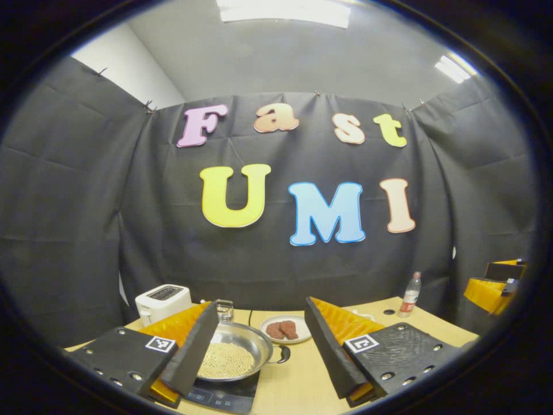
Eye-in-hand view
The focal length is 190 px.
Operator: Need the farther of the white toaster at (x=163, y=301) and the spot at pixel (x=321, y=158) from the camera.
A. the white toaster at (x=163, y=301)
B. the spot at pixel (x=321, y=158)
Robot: B
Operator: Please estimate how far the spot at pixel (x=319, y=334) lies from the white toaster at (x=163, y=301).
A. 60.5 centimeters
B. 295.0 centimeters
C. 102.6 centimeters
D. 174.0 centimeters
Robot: A
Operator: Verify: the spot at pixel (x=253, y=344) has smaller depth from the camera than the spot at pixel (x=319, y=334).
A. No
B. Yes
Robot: A
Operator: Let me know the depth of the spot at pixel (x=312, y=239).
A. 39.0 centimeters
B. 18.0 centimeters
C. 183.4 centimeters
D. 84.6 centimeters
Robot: D
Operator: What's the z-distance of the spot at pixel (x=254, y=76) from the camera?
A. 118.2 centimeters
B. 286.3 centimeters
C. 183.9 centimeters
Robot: C
